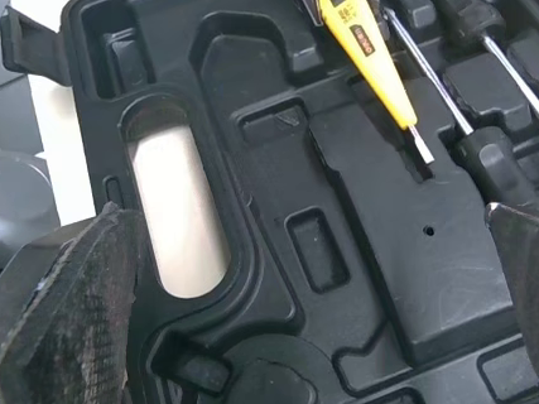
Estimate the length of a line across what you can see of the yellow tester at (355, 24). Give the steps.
Real size ≈ 1.6 cm
Edges: (335, 35), (373, 15)
Size in the image = sqrt((373 - 335)^2 + (35 - 15)^2) = 43 px
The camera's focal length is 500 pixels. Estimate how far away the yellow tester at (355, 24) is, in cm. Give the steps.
Distance = focal length * real size / size in the image = 500 * 1.6 / 43 = 18.6 cm
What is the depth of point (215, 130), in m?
0.187
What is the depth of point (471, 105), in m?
0.182
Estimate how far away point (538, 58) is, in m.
0.187
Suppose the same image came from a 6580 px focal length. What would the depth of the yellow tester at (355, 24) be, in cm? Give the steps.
Distance = focal length * real size / size in the image = 6580 * 1.6 / 43 = 244.8 cm
